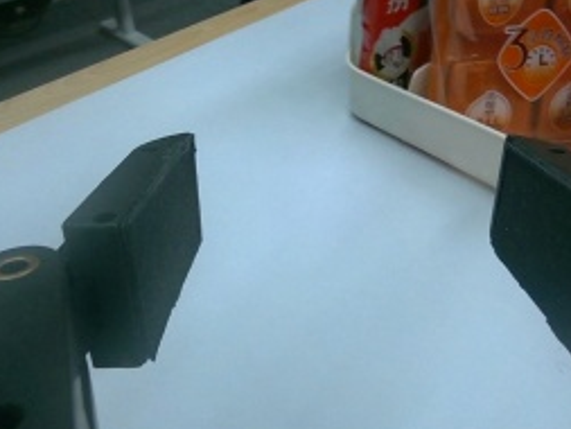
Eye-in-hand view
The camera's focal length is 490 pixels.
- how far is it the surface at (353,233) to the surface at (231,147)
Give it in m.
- 0.124 meters
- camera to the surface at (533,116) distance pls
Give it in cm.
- 34.0 centimeters
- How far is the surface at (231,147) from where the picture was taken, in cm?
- 38.1 centimeters
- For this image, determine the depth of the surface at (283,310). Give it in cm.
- 27.7 centimeters
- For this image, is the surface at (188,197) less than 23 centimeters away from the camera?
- yes
